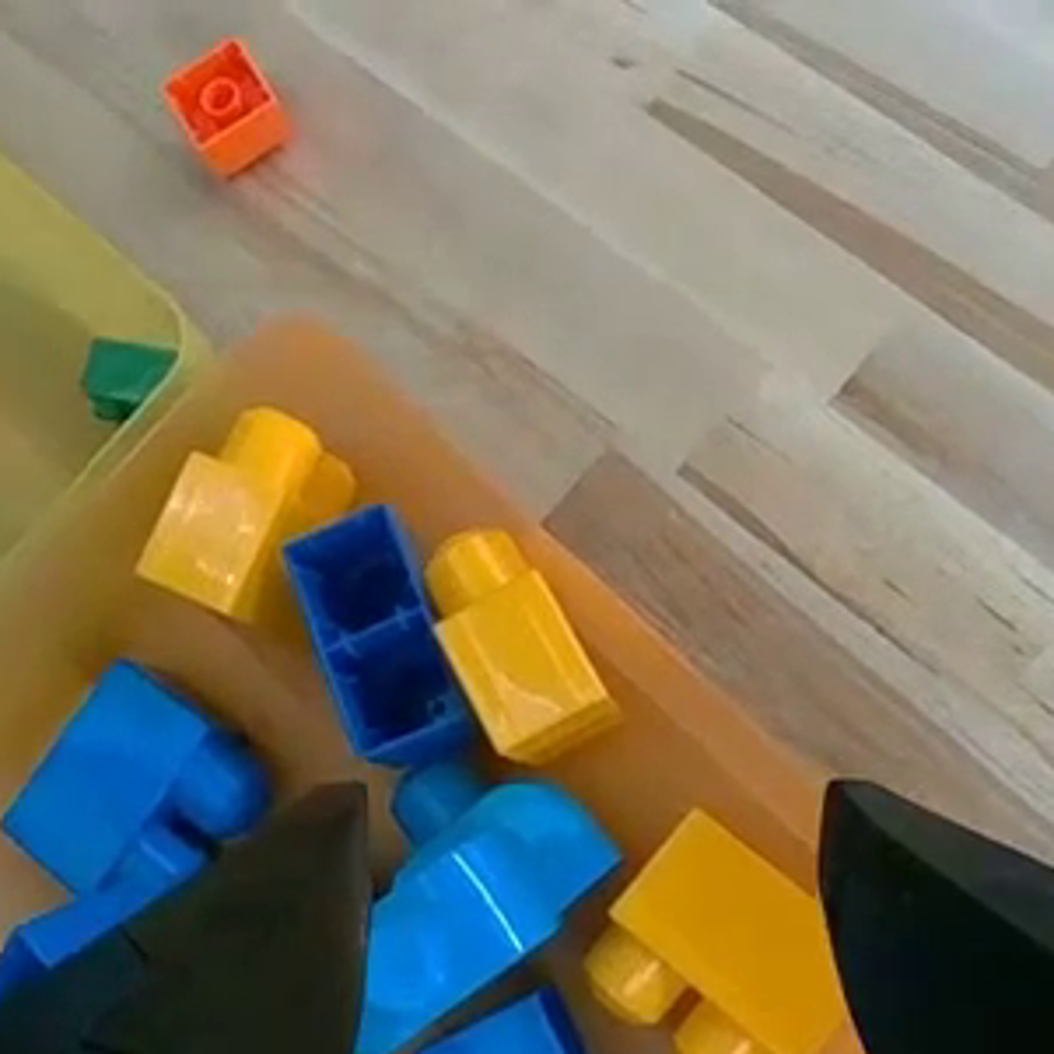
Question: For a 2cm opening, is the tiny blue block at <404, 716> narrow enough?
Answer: nope

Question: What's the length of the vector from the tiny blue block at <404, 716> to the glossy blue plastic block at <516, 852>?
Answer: roughly 4.8cm

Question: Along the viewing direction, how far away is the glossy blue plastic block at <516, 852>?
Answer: That's 30.0cm.

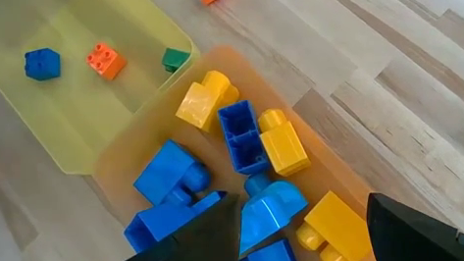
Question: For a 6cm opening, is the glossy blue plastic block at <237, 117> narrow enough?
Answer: yep

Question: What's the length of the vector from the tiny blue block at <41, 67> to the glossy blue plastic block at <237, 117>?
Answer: roughly 27.8cm

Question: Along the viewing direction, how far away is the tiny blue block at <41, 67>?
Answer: That's 39.4cm.

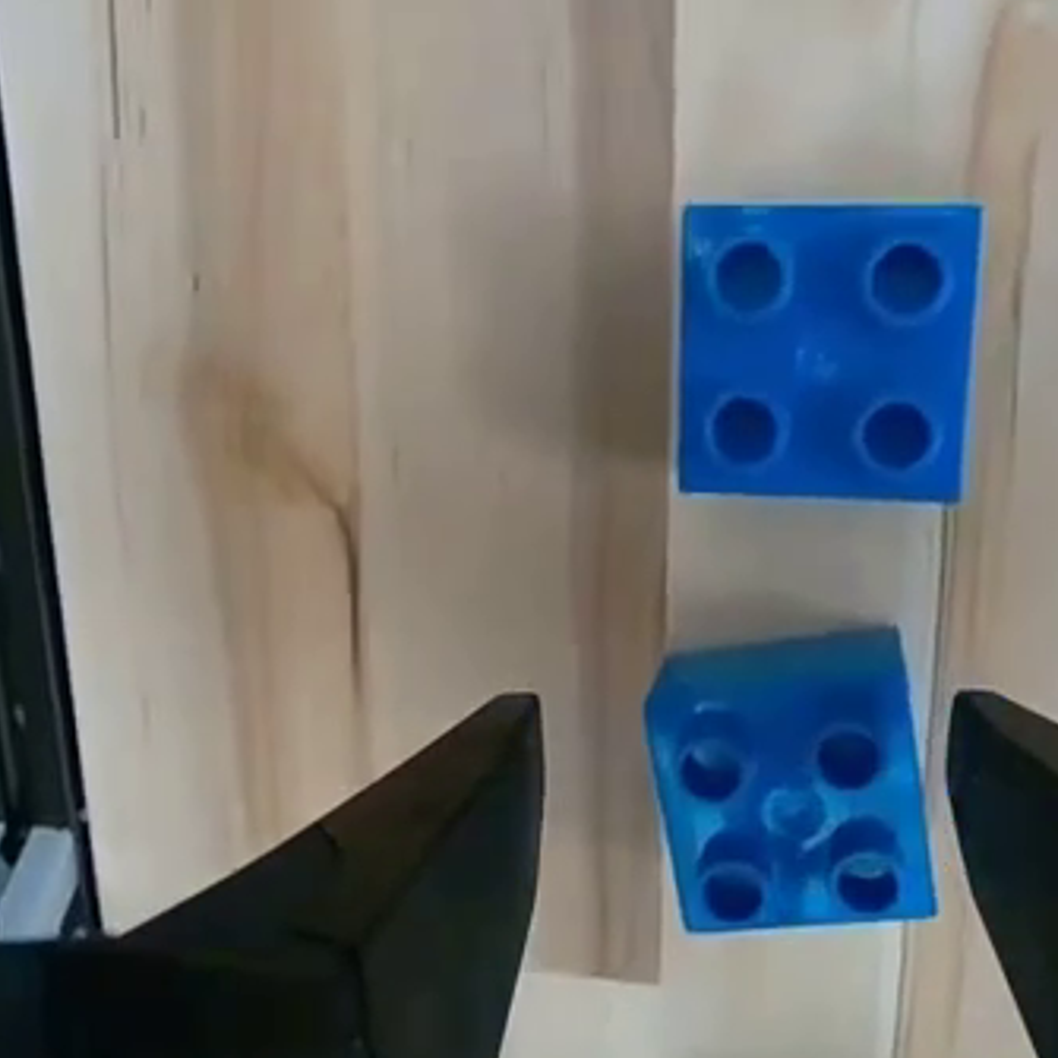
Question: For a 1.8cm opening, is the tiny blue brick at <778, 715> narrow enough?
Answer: nope

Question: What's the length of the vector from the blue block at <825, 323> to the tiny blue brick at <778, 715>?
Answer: roughly 4.4cm

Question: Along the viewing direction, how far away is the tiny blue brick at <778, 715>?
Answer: That's 11.9cm.

